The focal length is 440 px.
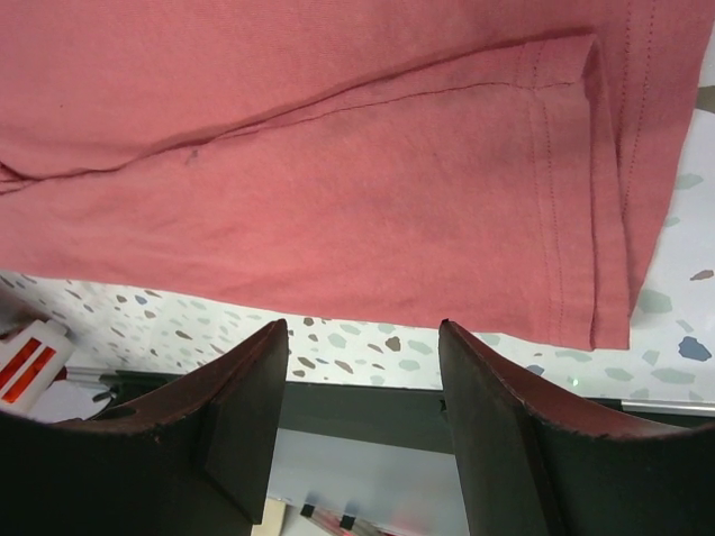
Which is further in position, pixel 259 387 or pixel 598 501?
pixel 259 387

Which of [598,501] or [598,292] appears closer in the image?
[598,501]

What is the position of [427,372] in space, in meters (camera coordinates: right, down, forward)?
(0.053, 0.079, 0.334)

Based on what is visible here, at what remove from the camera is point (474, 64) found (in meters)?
0.151

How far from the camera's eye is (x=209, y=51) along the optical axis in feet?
0.617

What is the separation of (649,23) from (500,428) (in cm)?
12.5

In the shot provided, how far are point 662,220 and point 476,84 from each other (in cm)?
9.1

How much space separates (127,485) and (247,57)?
0.571ft

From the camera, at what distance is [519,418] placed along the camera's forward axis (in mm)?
70

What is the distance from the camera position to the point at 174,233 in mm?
306

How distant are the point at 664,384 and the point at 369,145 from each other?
0.707 ft

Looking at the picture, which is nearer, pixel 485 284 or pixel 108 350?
pixel 485 284

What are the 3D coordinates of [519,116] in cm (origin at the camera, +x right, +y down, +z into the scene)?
(5.9, -5.5, 15.9)

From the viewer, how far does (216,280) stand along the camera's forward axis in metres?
0.339

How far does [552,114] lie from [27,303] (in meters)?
0.658

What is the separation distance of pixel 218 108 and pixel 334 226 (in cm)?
8.2

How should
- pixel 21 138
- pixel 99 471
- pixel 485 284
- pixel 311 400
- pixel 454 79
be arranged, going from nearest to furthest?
pixel 99 471, pixel 454 79, pixel 485 284, pixel 21 138, pixel 311 400

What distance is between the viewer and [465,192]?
0.636 feet

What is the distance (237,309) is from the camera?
0.368 meters

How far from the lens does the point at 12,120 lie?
0.910 feet

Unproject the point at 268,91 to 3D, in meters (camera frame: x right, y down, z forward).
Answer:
(-0.039, -0.077, 0.194)

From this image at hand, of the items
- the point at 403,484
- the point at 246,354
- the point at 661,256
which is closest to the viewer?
the point at 246,354

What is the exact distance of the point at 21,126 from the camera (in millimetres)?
278
